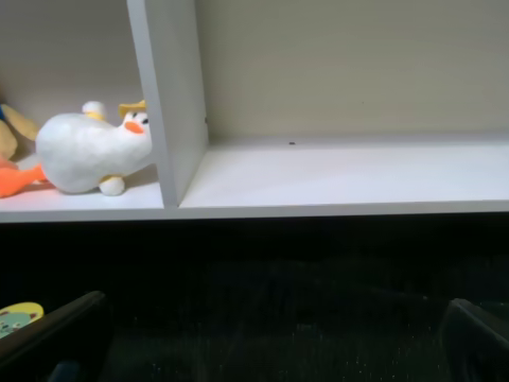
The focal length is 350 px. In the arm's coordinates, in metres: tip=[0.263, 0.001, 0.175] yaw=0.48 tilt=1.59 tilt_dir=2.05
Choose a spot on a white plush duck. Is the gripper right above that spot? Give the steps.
White plush duck: pixel (91, 152)
Going straight down, the gripper lands: below the image
Error right in the image: about -0.178 m
Error up in the image: about 0.223 m
Image right, in the arm's axes = (cos(yaw), sin(yaw)) = (cos(0.48), sin(0.48)) = (0.887, 0.462)
Image up, in the arm's axes = (-sin(yaw), cos(yaw)) = (-0.462, 0.887)
Move = error right * image right + error up * image up = -0.178 * (0.887, 0.462) + 0.223 * (-0.462, 0.887) = (-0.261, 0.116) m
New position = tip + move = (0.263, 0.001) + (-0.261, 0.116) = (0.002, 0.117) m
Length of the move = sqrt((-0.261)^2 + 0.116^2) = 0.286 m
Lined up (within 0.02 m)? 0.286 >= 0.02, so no
